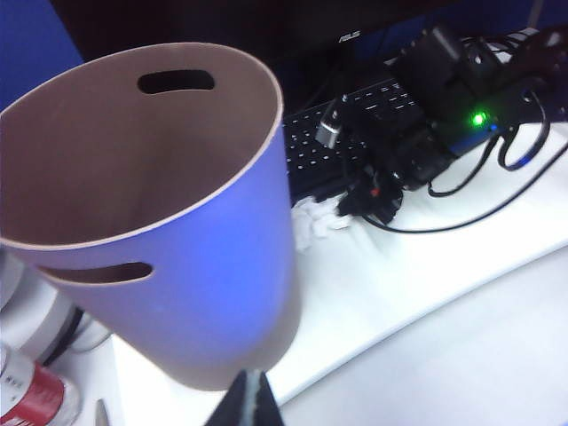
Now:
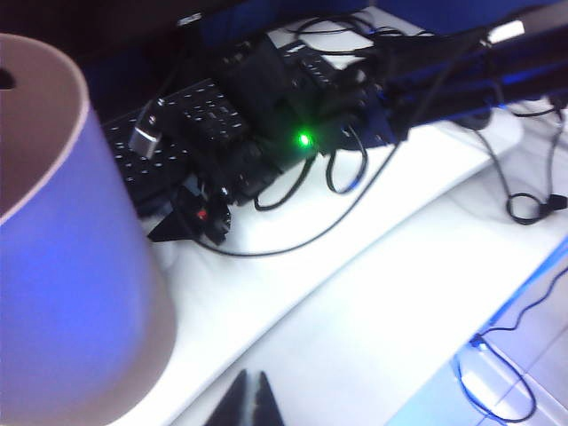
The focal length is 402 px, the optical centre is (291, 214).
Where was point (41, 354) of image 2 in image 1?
[210, 306]
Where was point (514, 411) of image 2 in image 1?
out of view
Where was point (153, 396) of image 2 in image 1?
[274, 372]
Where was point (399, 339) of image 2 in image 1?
[526, 379]
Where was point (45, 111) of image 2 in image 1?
[234, 109]
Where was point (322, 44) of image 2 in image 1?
hidden
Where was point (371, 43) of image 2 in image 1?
hidden
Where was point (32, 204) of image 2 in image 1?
[239, 180]
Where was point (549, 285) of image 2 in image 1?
out of view
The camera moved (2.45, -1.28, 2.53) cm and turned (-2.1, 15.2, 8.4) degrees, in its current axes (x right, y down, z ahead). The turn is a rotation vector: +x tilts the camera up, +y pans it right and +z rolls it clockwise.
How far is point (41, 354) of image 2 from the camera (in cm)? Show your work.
Match in image 1: (210, 306)
Lens distortion: small
With the camera's turn undone = (210, 306) rotated by (2.1, -15.2, -8.4) degrees = (107, 318)
Shift in x = 107 − 41 = 66 px
Pixels from centre = 107 − 291 = -184 px
Depth = (focal length × move right − pixels from centre × move ahead) / shift = (402 × 2.45 − (-184) × 2.53) / 66 = (984.9 − (-465.52)) / 66 = 1450.42 / 66 = 22.0 cm
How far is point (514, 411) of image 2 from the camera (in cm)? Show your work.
Match in image 1: out of view, so can't triangulate
Estimated depth ≈ 106.3 cm
